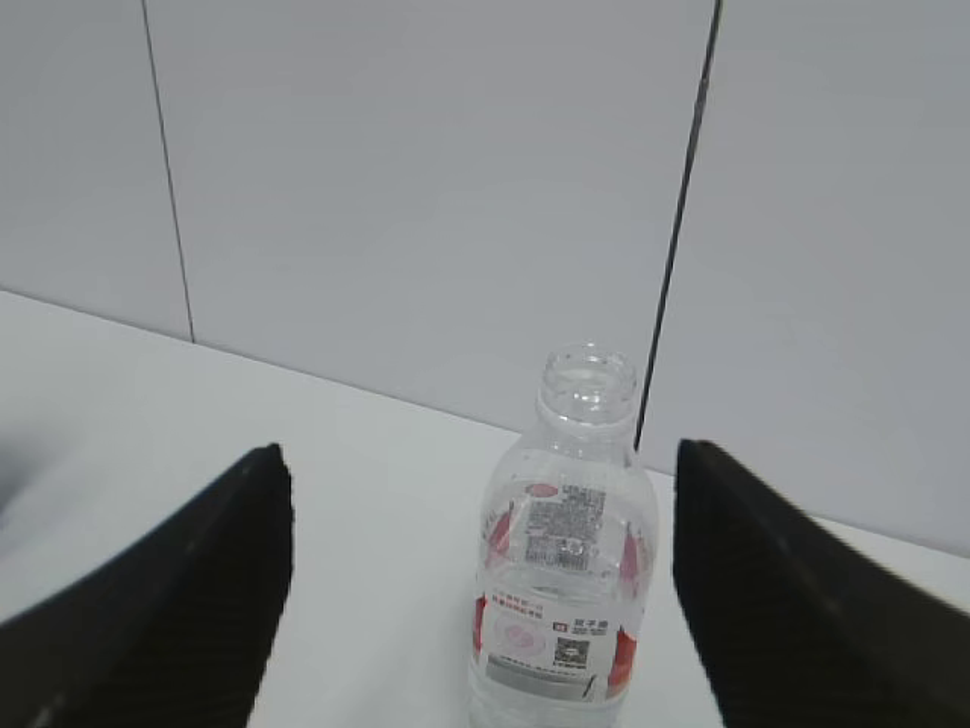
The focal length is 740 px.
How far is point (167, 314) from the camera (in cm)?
67.9
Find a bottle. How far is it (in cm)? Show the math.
Location: (567, 545)
Endpoints: (480, 531), (655, 546)
Span in pixels = √((655 - 480)² + (546 - 531)²) = 176 px
True span ≈ 5.9 cm
Depth = focal length · true span / span in pixels = 740 · 5.9 / 176 = 24.8 cm
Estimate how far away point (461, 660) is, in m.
0.40
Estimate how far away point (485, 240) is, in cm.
51.5
